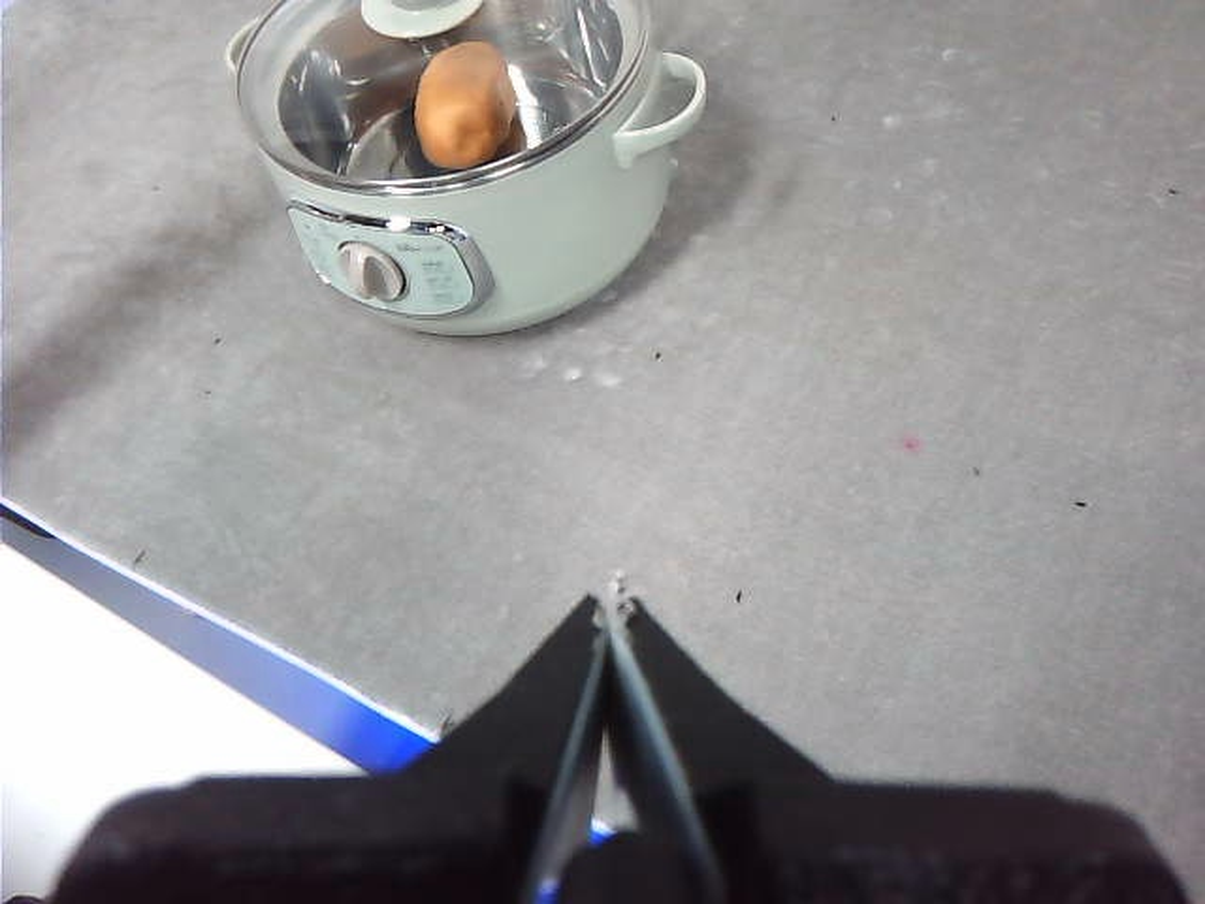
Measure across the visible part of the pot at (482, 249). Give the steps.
True size: about 23.1 cm
Edge pixels: (268, 167), (673, 167)
Size in pixels = 673 - 268 = 405 px
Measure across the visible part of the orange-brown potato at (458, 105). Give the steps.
True size: about 6.4 cm
Edge pixels: (415, 105), (514, 105)
Size in pixels = 514 - 415 = 99 px
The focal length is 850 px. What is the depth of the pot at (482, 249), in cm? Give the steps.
Distance from the camera = focal length * true size / size in pixels = 850 * 23.1 / 405 = 48.5 cm
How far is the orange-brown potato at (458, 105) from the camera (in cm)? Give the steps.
Distance from the camera = focal length * true size / size in pixels = 850 * 6.4 / 99 = 54.9 cm
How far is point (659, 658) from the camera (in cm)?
10.6
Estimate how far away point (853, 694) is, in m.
0.411
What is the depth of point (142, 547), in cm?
49.9
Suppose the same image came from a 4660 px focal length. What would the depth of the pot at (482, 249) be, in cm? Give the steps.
Distance from the camera = focal length * true size / size in pixels = 4660 * 23.1 / 405 = 265.8 cm
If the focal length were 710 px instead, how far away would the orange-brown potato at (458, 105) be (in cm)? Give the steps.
Distance from the camera = focal length * true size / size in pixels = 710 * 6.4 / 99 = 45.9 cm
